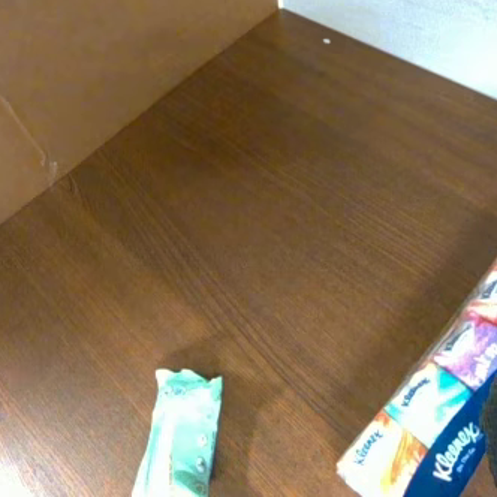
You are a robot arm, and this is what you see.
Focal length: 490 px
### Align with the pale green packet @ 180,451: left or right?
left

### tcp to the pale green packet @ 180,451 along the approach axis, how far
around 19.5 cm

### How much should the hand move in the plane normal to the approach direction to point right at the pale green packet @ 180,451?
left by 5.4 cm / down by 25.3 cm

